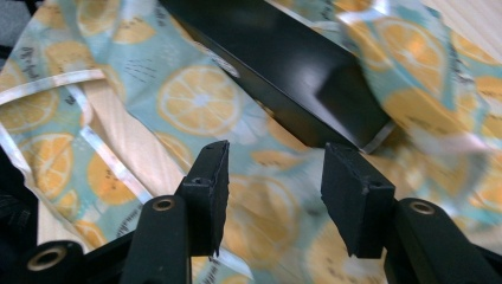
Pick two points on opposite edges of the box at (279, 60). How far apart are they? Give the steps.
True size ≈ 5.2 cm
Edge pixels: (249, 93), (309, 29)
Size in the image = sqrt((309 - 249)^2 + (93 - 29)^2) = 88 px
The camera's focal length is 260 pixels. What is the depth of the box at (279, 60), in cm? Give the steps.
Distance = focal length * true size / size in the image = 260 * 5.2 / 88 = 15.4 cm
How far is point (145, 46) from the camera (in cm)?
16.7
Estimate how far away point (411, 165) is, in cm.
14.1
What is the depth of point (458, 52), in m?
0.20
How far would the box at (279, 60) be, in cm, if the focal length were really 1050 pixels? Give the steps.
Distance = focal length * true size / size in the image = 1050 * 5.2 / 88 = 62.0 cm
